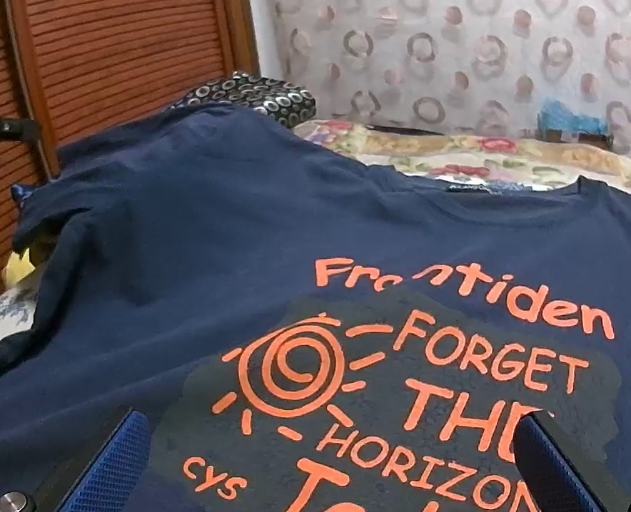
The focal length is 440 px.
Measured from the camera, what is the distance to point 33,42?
719 millimetres

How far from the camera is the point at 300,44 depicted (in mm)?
2147

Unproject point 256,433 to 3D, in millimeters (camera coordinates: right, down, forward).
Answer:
(-26, 76, 178)

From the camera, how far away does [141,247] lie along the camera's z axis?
0.956 ft

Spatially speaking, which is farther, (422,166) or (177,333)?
(422,166)

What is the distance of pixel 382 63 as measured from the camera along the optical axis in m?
2.02

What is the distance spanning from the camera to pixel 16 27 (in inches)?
26.44

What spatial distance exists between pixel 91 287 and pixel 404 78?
203.9 centimetres

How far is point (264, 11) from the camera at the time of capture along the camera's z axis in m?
2.12

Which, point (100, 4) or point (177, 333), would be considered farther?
point (100, 4)

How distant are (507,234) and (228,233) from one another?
0.662 feet

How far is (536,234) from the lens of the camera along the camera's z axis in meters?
0.29

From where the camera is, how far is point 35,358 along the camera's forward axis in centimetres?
23.6

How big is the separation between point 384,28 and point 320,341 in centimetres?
209.3

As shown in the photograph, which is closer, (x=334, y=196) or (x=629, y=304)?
(x=629, y=304)

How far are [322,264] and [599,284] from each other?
0.592 feet

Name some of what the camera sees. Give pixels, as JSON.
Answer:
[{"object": "dark blue T-shirt", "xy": [415, 269]}]

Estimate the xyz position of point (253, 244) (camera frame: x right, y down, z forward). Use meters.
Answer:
(-0.044, -0.008, 0.315)
